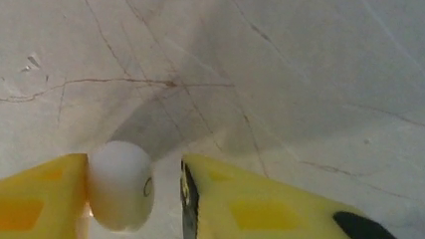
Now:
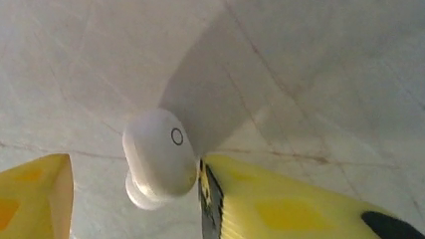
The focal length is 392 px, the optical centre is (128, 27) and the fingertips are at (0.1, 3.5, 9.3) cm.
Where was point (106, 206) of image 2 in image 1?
out of view
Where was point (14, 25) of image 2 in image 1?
out of view
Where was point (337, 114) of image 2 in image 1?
[183, 36]
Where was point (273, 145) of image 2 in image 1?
[128, 72]
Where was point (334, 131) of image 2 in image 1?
[181, 54]
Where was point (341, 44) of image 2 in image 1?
out of view
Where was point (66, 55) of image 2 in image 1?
out of view
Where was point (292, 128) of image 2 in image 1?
[144, 54]
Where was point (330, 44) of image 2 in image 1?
out of view
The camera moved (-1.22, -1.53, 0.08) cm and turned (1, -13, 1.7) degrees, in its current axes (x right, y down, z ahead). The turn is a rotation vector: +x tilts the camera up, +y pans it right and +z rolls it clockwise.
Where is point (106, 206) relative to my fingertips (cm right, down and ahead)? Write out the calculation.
Same point in image 1: out of view, so can't triangulate
Depth by eye ~ 11.7 cm
Right of the camera = (x - centre x) * depth / focal length = (106 - 128) * 11.7 / 392 = -0.7 cm
Down from the camera = (y - centre y) * depth / focal length = (206 - 27) * 11.7 / 392 = 5.3 cm
Offset = (right, down, depth) - fingertips = (-0.7, 5.3, 11.7) - (0.1, 3.5, 9.3) = (-0.8, 1.8, 2.4) cm
Between the fingers? no
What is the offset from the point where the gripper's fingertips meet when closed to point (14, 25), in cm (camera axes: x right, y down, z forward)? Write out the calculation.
Same point in image 1: out of view, so can't triangulate
Depth by eye ~ 11.4 cm
Right of the camera = (x - centre x) * depth / focal length = (14 - 128) * 11.4 / 392 = -3.3 cm
Down from the camera = (y - centre y) * depth / focal length = (25 - 27) * 11.4 / 392 = -0.1 cm
Offset = (right, down, depth) - fingertips = (-3.3, -0.1, 11.4) - (0.1, 3.5, 9.3) = (-3.4, -3.6, 2.1) cm
Between the fingers? no
